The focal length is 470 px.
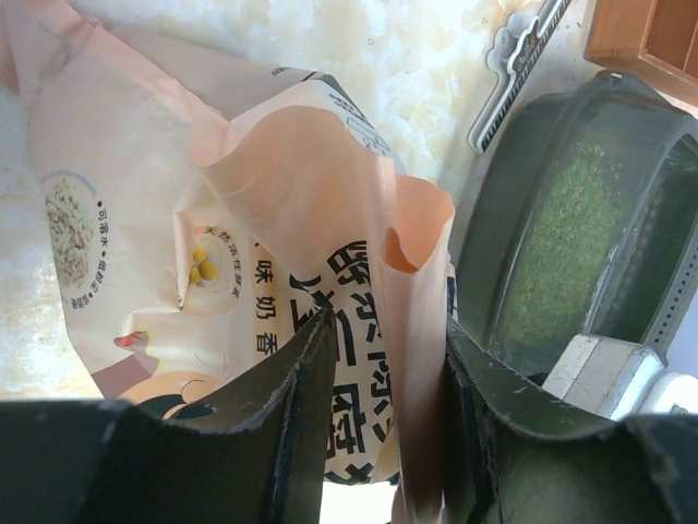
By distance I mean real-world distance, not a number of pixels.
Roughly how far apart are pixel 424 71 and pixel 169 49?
16.7cm

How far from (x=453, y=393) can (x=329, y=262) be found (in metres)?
0.064

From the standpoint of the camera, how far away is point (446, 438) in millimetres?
108

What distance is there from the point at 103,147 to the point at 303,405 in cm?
12.9

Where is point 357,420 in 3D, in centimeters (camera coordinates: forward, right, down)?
(14.8, 0.3, 5.0)

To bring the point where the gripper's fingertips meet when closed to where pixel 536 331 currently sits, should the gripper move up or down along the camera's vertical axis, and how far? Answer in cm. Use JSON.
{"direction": "down", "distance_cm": 2.9}

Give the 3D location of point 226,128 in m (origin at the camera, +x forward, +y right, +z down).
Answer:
(0.148, -0.037, -0.041)

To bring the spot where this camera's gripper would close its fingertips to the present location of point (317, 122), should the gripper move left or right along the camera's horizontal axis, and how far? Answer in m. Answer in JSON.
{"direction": "left", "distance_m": 0.019}

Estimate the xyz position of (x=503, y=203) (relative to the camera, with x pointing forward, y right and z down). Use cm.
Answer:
(34.1, 11.4, -4.3)

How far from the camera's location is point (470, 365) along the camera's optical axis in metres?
0.097

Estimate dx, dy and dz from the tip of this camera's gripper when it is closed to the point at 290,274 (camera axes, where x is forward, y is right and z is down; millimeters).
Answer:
(9, -30, -15)

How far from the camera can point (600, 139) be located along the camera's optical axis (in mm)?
300

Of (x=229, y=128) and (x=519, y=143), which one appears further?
(x=519, y=143)

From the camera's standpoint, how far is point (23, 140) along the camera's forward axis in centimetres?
20.9

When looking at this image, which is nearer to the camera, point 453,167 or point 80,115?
point 80,115

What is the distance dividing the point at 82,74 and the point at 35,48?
26 mm

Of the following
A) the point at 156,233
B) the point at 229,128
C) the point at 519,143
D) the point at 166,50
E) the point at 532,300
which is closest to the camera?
the point at 229,128

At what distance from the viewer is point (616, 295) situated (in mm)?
560

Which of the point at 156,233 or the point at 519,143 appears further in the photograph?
the point at 519,143

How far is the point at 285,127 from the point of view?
13.5cm

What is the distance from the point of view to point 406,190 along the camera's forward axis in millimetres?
114

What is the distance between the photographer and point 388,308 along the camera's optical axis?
10.7 cm

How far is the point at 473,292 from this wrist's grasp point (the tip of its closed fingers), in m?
0.224

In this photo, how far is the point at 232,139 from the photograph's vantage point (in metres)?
0.141

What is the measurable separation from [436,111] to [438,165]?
38 mm

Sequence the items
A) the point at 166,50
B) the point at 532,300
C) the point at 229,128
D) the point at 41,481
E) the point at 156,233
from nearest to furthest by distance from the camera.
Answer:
the point at 41,481
the point at 229,128
the point at 156,233
the point at 166,50
the point at 532,300

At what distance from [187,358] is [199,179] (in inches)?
2.70
